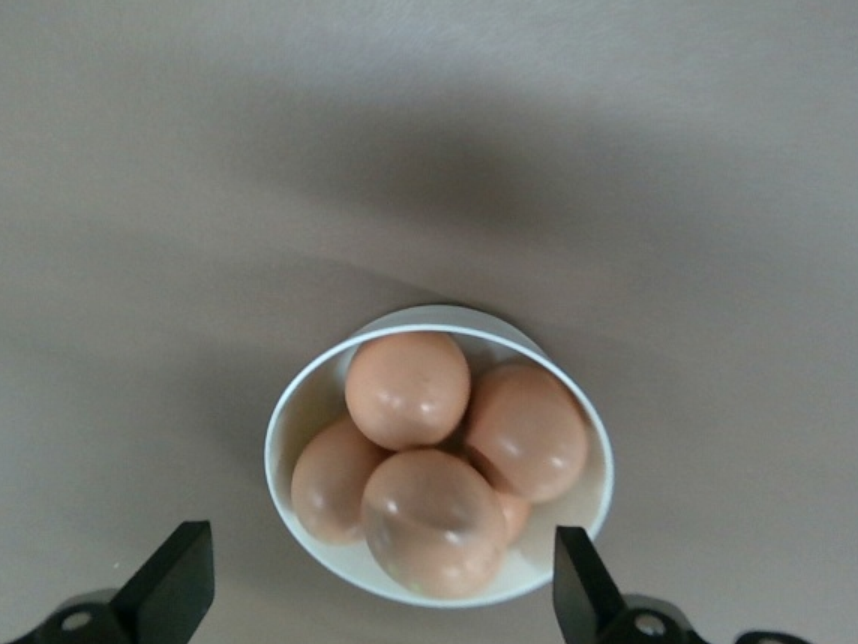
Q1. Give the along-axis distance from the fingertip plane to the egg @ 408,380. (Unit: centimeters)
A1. 2.0

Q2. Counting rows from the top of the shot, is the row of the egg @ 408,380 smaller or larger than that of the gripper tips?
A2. smaller

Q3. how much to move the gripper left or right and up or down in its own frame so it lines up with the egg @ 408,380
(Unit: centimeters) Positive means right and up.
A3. 0.5, 4.1

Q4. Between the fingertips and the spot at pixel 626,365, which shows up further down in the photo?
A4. the fingertips

